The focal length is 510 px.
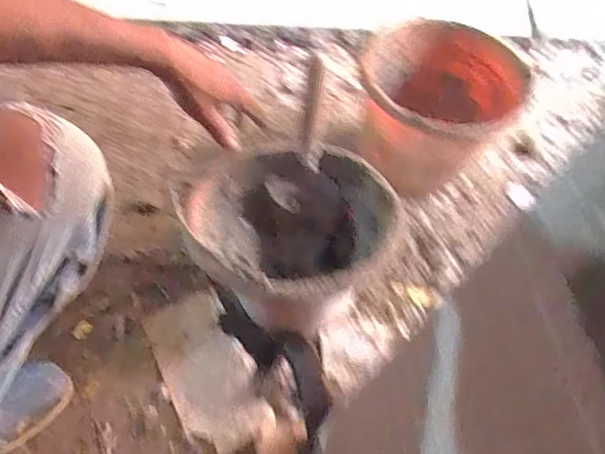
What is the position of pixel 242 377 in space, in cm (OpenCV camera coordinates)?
(-7.2, 18.0, 60.6)

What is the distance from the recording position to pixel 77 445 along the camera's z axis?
0.577 meters

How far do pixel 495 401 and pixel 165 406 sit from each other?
43.4 centimetres

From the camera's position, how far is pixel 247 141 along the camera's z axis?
0.656 m

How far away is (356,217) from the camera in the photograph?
671 mm

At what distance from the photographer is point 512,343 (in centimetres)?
28.6

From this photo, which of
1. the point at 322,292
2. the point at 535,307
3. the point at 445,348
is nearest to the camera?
the point at 535,307

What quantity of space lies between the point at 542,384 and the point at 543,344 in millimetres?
20

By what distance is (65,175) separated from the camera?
1.212ft

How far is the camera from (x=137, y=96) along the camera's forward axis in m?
1.023

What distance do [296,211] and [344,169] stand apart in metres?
0.089

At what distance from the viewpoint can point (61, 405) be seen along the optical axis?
0.589 metres

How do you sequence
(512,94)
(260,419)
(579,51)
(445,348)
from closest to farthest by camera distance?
(445,348) → (260,419) → (512,94) → (579,51)

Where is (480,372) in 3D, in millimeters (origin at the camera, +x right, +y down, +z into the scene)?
(106, 86, 306)

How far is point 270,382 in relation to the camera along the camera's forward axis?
2.041ft

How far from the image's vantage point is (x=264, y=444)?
1.832ft

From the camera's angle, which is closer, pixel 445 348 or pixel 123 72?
pixel 445 348

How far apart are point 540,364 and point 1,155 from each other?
381 millimetres

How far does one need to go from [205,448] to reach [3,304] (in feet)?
0.967

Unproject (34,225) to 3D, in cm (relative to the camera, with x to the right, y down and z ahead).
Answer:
(-19.7, -0.1, 36.8)

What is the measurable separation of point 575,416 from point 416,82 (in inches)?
31.73

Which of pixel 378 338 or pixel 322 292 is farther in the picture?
pixel 378 338

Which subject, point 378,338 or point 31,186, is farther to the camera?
point 378,338
